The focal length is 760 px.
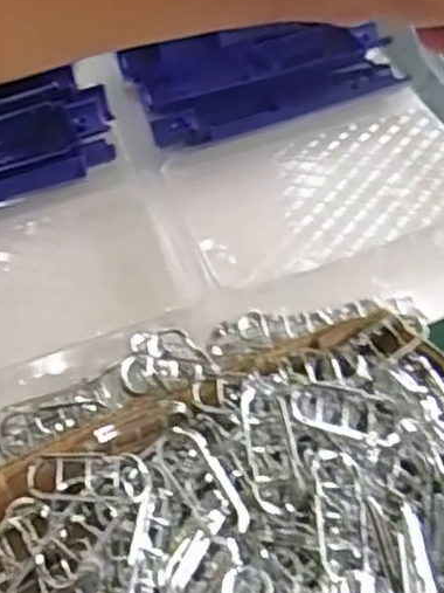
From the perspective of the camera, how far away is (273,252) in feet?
1.478

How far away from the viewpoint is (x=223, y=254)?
453 millimetres

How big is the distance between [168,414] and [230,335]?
0.203 feet

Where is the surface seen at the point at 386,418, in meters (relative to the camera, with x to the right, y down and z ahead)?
(0.076, 0.056, 0.371)

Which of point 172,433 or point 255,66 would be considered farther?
point 255,66

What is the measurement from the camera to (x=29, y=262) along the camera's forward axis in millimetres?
447

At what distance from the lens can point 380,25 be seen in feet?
1.696

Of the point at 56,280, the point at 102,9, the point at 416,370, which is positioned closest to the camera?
the point at 102,9

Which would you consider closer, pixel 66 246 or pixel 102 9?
pixel 102 9

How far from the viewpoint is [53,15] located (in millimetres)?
329

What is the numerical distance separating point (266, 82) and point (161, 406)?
0.252 metres

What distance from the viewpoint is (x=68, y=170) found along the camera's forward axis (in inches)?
17.49

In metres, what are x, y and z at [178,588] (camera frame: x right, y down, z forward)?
(-0.020, 0.124, 0.333)

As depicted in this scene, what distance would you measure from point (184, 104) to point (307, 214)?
0.370 ft

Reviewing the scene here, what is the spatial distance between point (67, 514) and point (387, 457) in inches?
5.88

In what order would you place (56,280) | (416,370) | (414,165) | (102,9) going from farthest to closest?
(414,165) → (56,280) → (416,370) → (102,9)

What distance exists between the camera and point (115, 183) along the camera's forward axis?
482mm

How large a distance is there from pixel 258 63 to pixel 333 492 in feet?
1.023

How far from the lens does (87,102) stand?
1.528ft

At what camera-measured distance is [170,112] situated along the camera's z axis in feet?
1.603

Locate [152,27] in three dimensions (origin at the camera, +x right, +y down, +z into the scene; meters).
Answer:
(-0.033, -0.127, 0.349)

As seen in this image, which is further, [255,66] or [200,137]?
[255,66]

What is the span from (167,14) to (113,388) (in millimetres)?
189
